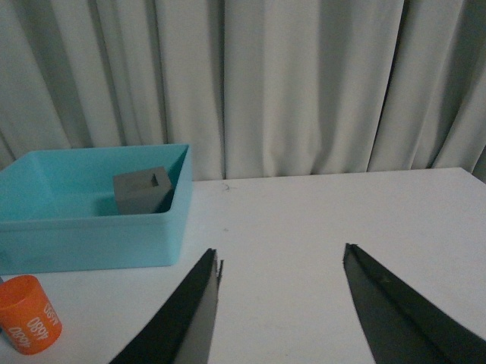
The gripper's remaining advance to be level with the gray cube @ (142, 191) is 13.1 in.
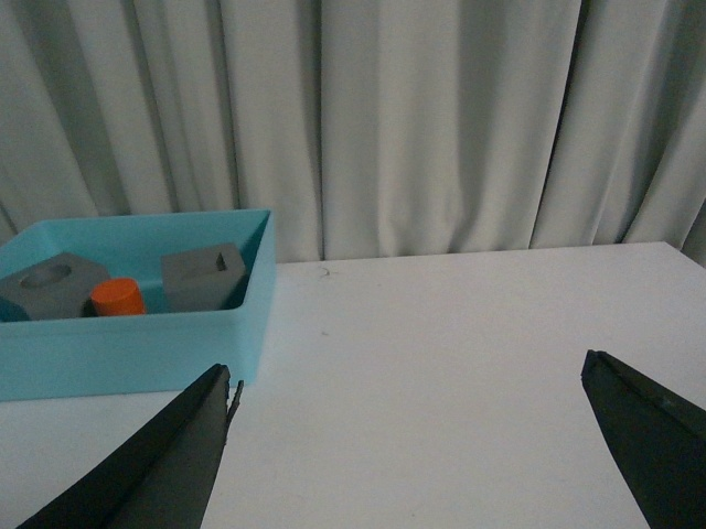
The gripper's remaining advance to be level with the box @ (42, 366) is 9.3 in.
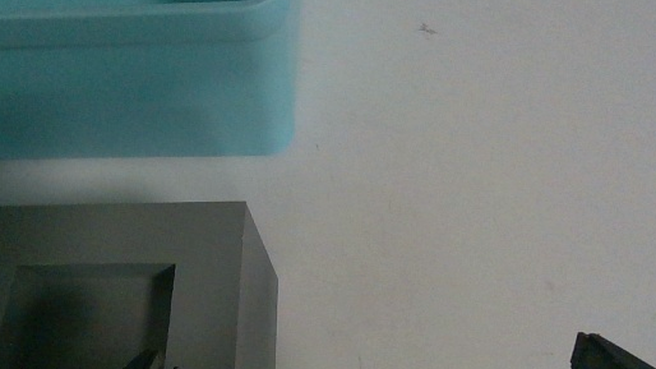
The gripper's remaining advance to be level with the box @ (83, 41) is 4.0 in.
